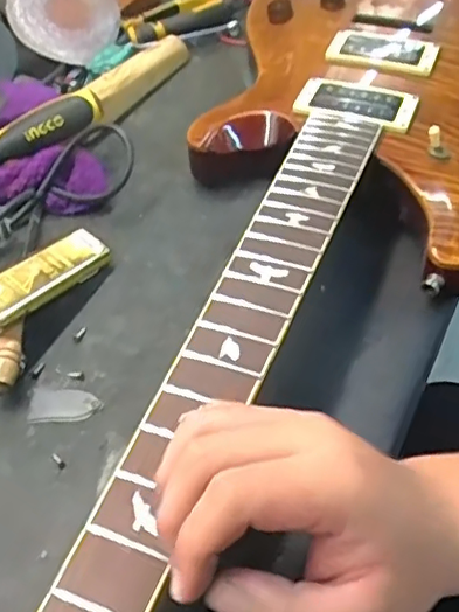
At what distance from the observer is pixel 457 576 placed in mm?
310

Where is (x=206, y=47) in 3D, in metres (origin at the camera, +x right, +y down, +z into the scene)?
(-0.025, -0.279, 0.709)

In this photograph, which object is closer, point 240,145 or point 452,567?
point 452,567

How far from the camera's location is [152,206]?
1.828ft

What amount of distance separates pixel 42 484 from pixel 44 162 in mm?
265

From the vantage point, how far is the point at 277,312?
0.392 meters

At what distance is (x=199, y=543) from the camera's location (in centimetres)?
25.6

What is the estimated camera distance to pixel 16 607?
0.361 metres

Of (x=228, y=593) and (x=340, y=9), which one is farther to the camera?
(x=340, y=9)

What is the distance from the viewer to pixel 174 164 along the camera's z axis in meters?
0.593

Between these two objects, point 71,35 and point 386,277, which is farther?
point 71,35

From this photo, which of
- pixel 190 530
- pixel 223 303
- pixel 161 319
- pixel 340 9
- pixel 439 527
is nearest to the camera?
pixel 190 530

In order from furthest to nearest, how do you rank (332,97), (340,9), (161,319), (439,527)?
(340,9)
(332,97)
(161,319)
(439,527)

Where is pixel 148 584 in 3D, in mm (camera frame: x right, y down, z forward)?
(-35, 120, 300)

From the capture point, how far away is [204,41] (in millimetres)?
716

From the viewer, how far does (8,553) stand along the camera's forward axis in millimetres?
381

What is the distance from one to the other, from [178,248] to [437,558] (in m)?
0.303

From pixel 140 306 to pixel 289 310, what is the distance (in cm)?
13.5

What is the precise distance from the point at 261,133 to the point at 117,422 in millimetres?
255

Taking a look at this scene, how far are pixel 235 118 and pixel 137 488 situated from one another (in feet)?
1.049

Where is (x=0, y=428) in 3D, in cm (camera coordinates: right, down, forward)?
(-14.5, 7.7, 43.3)

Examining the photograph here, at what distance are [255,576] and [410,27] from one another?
504mm

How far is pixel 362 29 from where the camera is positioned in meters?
0.607
